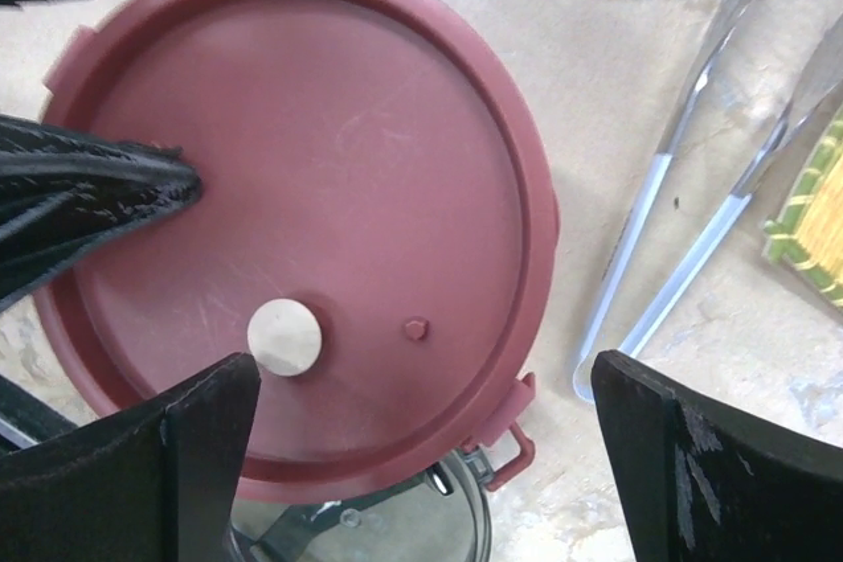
What lateral offset separates the red disc lid from the gripper's fingertips? Report lengths in metres. Answer in JSON. Use signs: + is left.
Answer:
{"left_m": 0.018}
how far in front of the tool tip is the red disc lid, along the approach
Report lengths in metres. Answer in JSON.
Answer:
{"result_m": 0.032}
